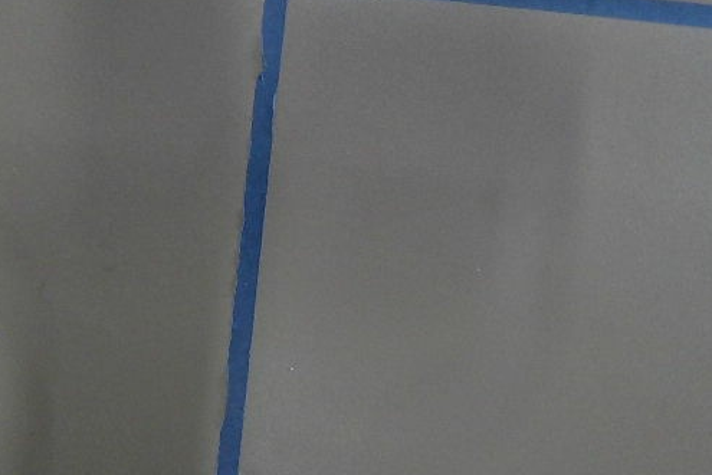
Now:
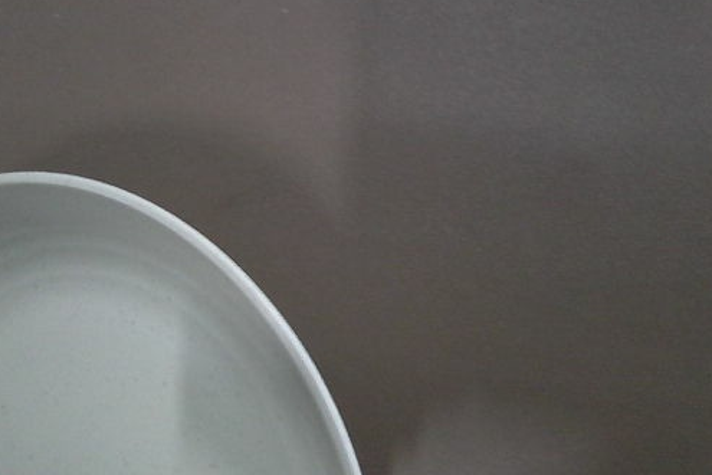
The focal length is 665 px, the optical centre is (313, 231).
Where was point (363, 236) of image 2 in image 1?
out of view
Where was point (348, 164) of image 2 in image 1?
out of view
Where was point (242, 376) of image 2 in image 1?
out of view
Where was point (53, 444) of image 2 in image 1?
out of view
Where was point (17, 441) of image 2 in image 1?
out of view
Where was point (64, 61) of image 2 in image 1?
out of view
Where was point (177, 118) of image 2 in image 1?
out of view
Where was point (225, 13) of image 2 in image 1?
out of view
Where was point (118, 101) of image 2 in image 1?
out of view
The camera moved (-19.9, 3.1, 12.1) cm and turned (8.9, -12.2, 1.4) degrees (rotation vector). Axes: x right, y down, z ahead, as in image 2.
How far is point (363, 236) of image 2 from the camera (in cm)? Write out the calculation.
In image 1: out of view, so can't triangulate
Depth ≈ 22.3 cm
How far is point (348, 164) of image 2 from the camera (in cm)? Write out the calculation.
In image 1: out of view, so can't triangulate
Depth ≈ 22.6 cm
